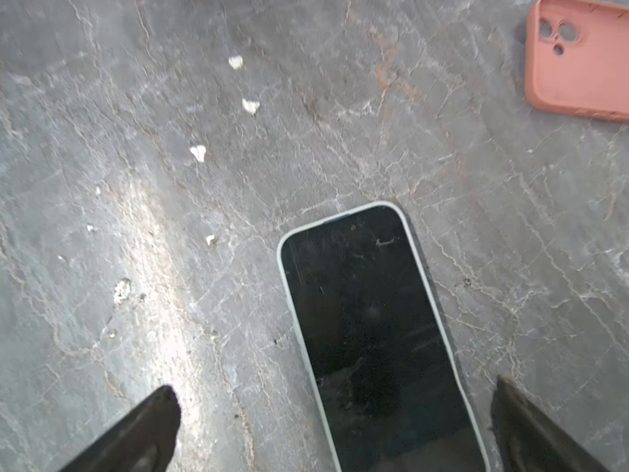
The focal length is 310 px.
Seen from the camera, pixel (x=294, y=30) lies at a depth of 0.20 m.
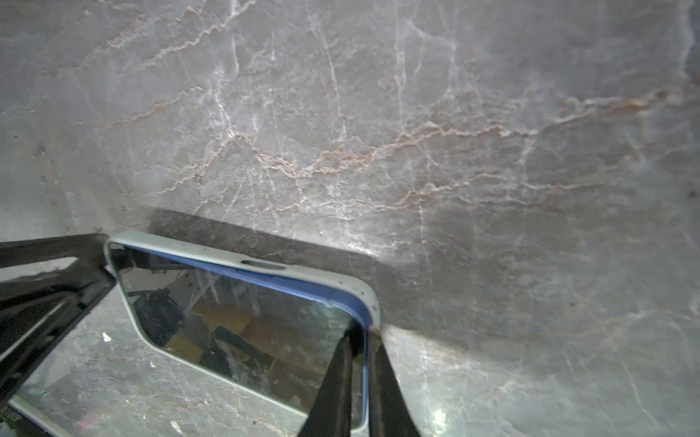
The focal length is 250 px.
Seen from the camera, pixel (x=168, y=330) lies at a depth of 0.14 m.
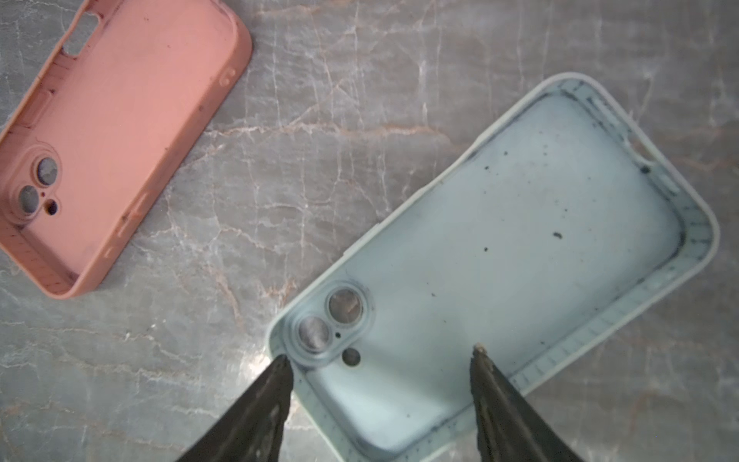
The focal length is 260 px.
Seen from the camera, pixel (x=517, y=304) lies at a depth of 0.10 m.
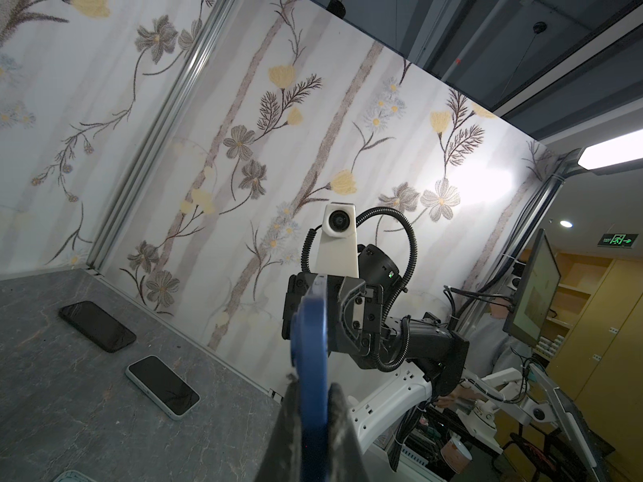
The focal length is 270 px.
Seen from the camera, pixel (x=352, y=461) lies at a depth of 0.06 m.
